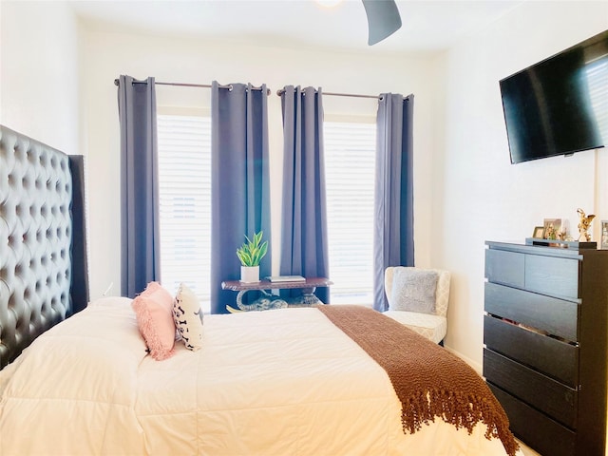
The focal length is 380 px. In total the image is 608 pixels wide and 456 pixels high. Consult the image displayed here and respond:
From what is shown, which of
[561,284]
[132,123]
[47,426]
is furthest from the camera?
[132,123]

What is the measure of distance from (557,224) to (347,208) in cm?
187

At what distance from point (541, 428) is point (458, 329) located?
4.71ft

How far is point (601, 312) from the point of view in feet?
6.44

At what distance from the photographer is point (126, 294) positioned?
3260 millimetres

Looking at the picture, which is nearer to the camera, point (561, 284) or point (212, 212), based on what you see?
point (561, 284)

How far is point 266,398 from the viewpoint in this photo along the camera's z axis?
1489mm

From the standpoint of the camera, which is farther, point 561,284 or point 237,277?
point 237,277

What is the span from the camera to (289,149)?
3.57 m

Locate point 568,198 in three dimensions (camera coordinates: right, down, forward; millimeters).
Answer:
(1716, -194, 2447)

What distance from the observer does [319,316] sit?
8.21ft

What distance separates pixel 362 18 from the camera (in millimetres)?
3068

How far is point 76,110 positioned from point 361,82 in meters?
2.61

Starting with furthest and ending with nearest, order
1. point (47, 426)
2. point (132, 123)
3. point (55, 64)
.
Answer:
point (132, 123) → point (55, 64) → point (47, 426)

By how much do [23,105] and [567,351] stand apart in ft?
10.3

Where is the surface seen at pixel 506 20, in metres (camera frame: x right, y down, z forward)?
(1.60, -1.63, 2.97)

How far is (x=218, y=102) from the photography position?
11.2 feet

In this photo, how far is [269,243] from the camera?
3.57 metres

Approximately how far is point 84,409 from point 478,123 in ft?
11.2

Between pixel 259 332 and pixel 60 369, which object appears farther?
pixel 259 332

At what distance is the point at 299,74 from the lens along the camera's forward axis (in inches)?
145

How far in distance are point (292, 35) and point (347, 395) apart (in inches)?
119

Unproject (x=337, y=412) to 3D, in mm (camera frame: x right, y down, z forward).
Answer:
(134, 734, 1500)
